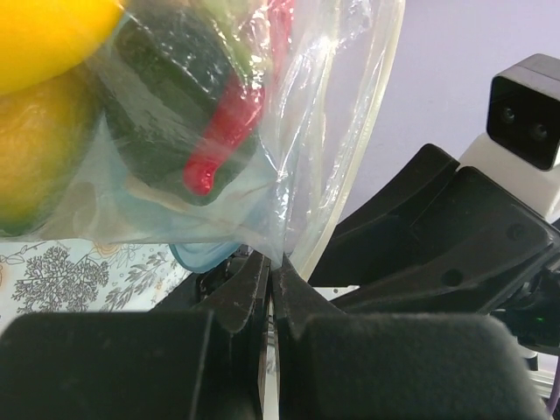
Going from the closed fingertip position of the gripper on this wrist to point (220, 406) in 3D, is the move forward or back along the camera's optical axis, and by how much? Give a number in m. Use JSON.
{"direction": "back", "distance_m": 0.109}

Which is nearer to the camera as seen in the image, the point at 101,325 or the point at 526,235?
the point at 101,325

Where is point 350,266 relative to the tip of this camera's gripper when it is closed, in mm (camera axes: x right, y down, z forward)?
(47, 13, 54)

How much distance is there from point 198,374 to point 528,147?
0.656 ft

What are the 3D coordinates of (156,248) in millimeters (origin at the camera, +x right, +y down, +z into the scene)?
(-123, 37, 360)

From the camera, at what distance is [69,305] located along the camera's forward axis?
0.255 metres

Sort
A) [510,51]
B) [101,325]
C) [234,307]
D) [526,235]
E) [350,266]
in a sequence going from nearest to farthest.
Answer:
[101,325], [234,307], [526,235], [350,266], [510,51]

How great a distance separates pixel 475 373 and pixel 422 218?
0.181 metres

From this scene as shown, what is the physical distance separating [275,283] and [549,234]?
124 millimetres

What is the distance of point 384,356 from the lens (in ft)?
0.102

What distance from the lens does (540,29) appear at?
595mm

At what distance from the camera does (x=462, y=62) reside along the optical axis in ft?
2.102

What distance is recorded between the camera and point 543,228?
5.62 inches

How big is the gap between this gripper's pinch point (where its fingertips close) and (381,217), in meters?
0.072

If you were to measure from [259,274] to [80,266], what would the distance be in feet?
0.691

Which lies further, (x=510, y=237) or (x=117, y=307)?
(x=117, y=307)

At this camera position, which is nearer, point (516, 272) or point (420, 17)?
point (516, 272)

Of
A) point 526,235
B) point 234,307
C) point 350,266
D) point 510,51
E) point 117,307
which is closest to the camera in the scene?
point 234,307

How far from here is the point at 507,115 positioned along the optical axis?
0.563 feet

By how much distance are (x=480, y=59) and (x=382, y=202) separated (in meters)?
0.616

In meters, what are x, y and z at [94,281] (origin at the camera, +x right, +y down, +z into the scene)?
(-0.145, 0.055, 0.278)

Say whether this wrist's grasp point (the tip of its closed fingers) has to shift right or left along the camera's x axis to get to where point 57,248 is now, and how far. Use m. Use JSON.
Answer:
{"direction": "left", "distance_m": 0.149}

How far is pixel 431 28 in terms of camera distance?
2.093ft

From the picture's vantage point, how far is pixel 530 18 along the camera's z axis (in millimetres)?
595

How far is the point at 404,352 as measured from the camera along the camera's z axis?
0.031 m

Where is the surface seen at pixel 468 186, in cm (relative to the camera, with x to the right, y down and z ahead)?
(10.3, -1.4, 18.0)

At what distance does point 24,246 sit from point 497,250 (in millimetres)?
262
